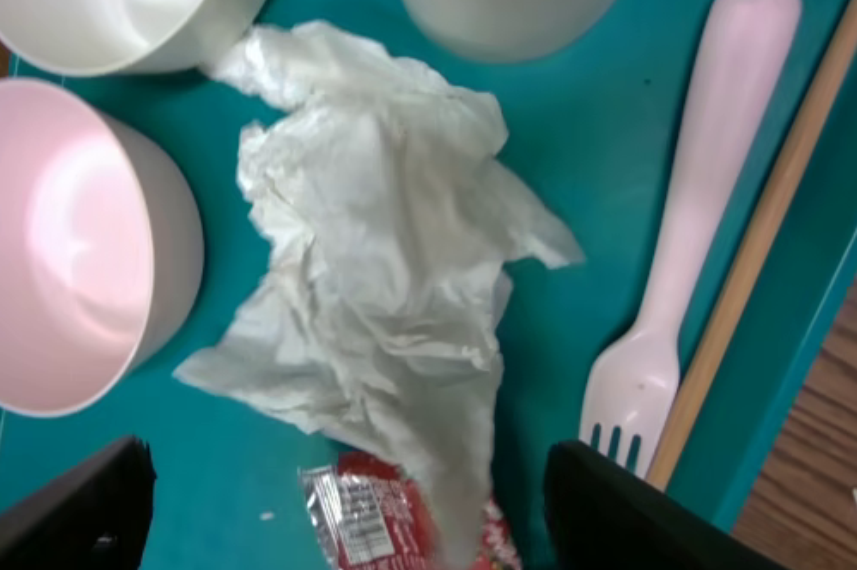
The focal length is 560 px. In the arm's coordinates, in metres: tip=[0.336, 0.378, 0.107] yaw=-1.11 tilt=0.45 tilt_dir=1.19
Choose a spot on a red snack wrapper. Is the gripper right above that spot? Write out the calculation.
Red snack wrapper: pixel (370, 514)
Spot straight below the gripper: (417, 370)
Gap right in the picture ~ -0.017 m
Gap up in the picture ~ -0.054 m
Picture right, in the arm's axes = (cos(yaw), sin(yaw)) = (cos(-1.11), sin(-1.11)) = (0.445, -0.896)
Picture up, in the arm's axes = (-sin(yaw), cos(yaw)) = (0.896, 0.445)
Move = gap right * picture right + gap up * picture up = -0.017 * (0.445, -0.896) + (-0.054) * (0.896, 0.445) = (-0.056, -0.009) m
Target = tip + move = (0.336, 0.378) + (-0.056, -0.009) = (0.280, 0.369) m
Length of the move = sqrt((-0.056)**2 + (-0.009)**2) = 0.057 m
Lined up (within 0.02 m)? 0.057 >= 0.02, so no
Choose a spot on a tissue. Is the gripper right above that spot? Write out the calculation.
Tissue: pixel (392, 213)
Spot straight below the gripper: (417, 370)
Gap right in the picture ~ -0.005 m
Gap up in the picture ~ 0.042 m
Picture right, in the arm's axes = (cos(yaw), sin(yaw)) = (cos(-1.11), sin(-1.11)) = (0.445, -0.896)
Picture up, in the arm's axes = (-sin(yaw), cos(yaw)) = (0.896, 0.445)
Move = gap right * picture right + gap up * picture up = -0.005 * (0.445, -0.896) + 0.042 * (0.896, 0.445) = (0.035, 0.023) m
Target = tip + move = (0.336, 0.378) + (0.035, 0.023) = (0.371, 0.401) m
Length of the move = sqrt(0.035**2 + 0.023**2) = 0.042 m
Lined up (within 0.02 m)? 0.042 >= 0.02, so no
